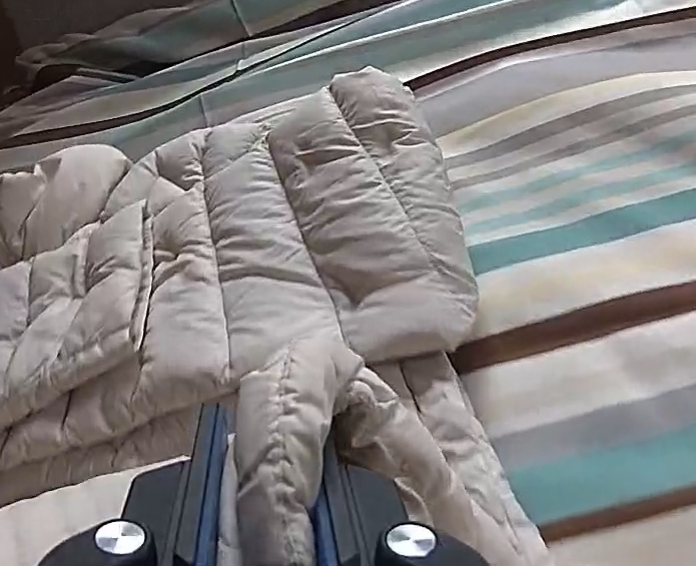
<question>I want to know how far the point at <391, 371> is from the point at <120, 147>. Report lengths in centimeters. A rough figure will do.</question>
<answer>Around 46 cm.</answer>
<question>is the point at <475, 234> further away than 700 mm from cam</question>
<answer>No.</answer>
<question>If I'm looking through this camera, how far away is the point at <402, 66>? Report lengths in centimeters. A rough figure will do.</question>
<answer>Around 51 cm.</answer>
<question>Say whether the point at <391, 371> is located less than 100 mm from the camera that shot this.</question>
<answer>No.</answer>
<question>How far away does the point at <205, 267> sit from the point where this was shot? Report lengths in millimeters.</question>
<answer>Around 288 mm.</answer>
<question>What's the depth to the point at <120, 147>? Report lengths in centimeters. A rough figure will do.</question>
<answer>Around 58 cm.</answer>
